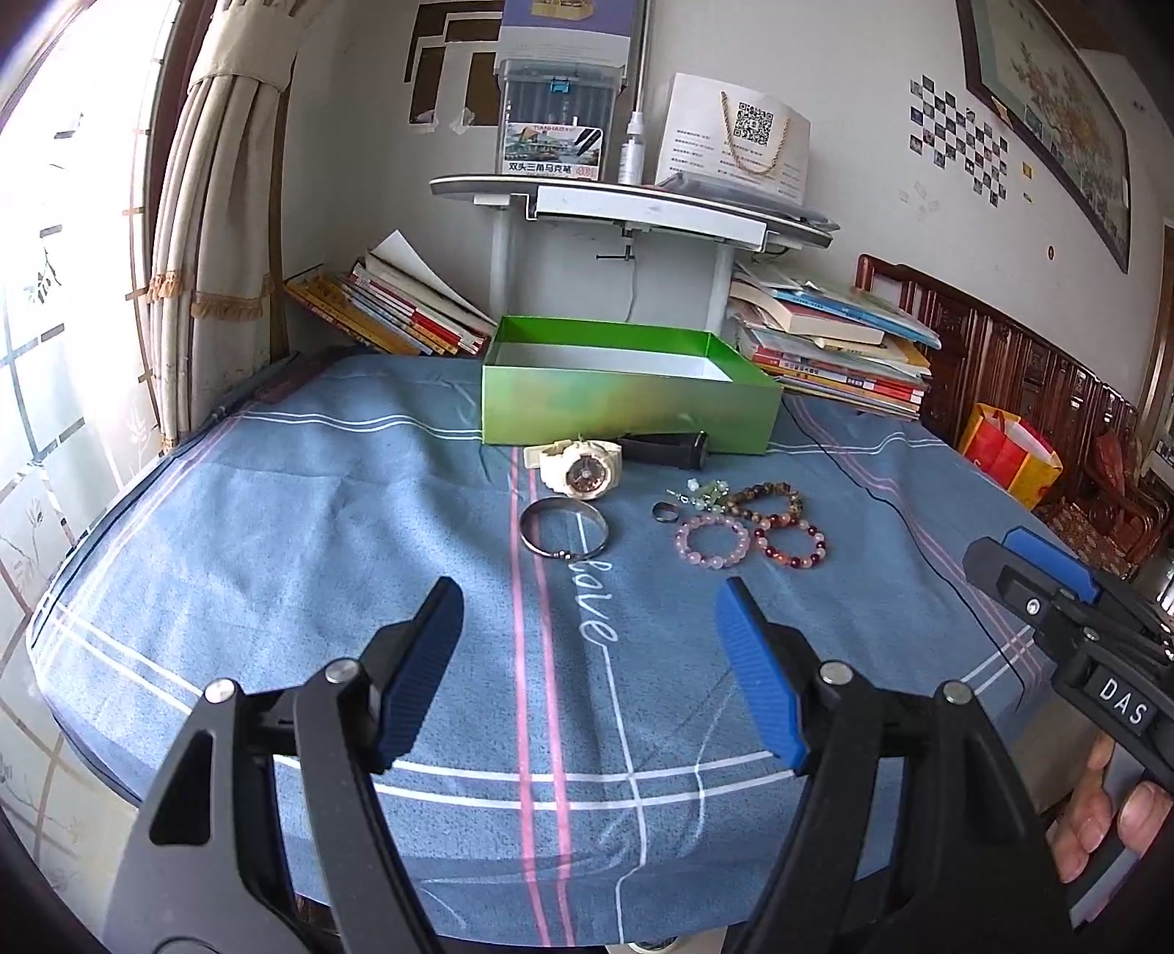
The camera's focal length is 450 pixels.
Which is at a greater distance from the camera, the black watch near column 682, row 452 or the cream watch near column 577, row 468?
The black watch.
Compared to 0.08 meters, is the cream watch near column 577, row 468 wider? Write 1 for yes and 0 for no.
0
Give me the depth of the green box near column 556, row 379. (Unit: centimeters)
Roughly 36.3 centimeters.
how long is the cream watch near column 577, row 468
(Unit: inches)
Roughly 2.4 inches.
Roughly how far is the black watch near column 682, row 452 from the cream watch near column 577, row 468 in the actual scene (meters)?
Roughly 0.102 meters.
